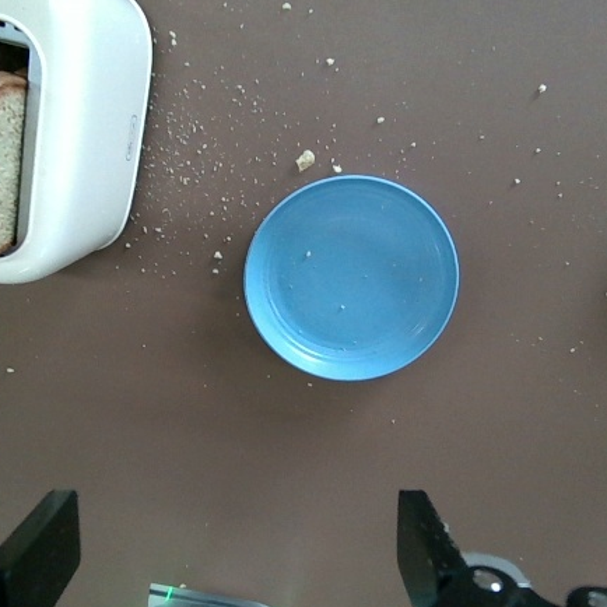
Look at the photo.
Q1. To centre the toaster, which direction would be counterproductive to pan, left or right?
A1. right

Q2. After giving the photo a quarter turn to the right, is the gripper below or above the toaster?
A2. below

